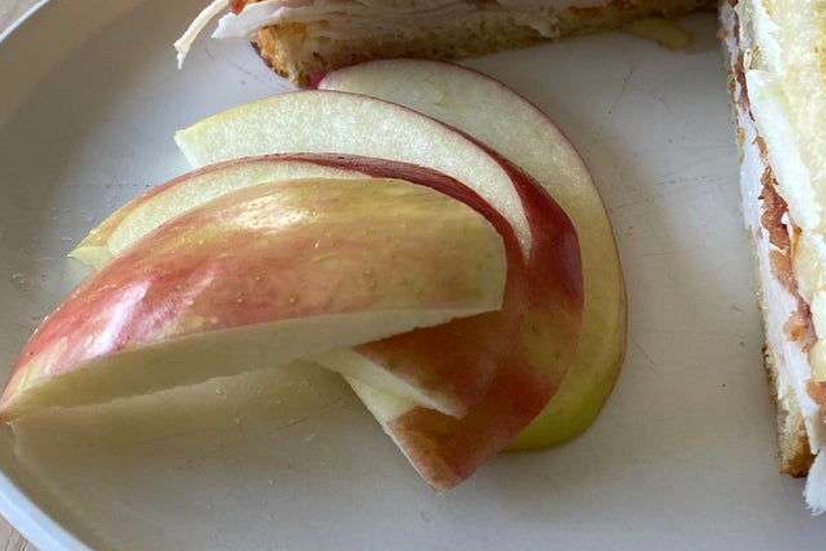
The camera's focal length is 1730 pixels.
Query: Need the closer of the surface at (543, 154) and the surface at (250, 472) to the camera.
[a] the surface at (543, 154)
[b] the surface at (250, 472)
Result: [b] the surface at (250, 472)
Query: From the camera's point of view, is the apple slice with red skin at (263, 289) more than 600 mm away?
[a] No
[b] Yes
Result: [a] No
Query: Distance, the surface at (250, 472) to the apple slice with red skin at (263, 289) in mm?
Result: 32 mm
